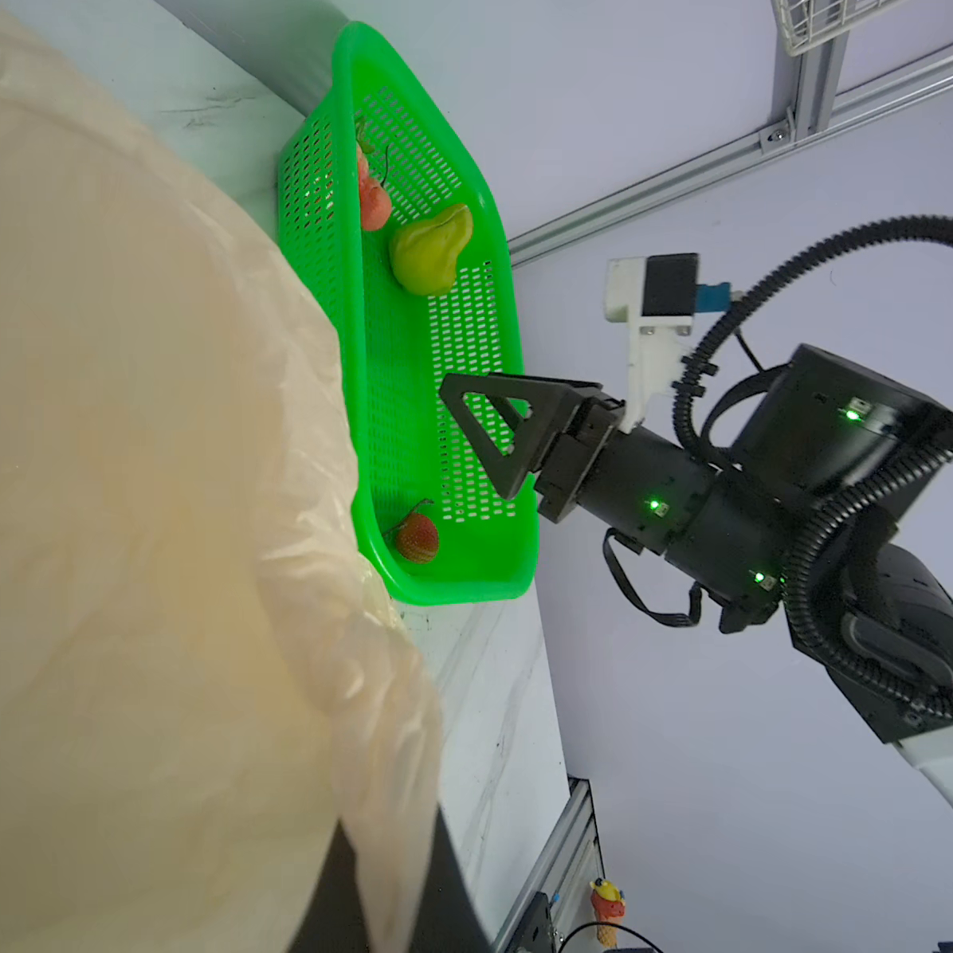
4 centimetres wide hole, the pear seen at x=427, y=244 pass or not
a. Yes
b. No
b.
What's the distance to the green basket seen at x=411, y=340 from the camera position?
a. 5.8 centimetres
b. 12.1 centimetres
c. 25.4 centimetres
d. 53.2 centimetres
d.
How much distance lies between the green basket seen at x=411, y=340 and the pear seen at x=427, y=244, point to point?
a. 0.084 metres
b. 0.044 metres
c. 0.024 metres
a.
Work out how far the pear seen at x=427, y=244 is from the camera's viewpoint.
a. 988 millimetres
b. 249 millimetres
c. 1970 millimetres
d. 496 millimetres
d.
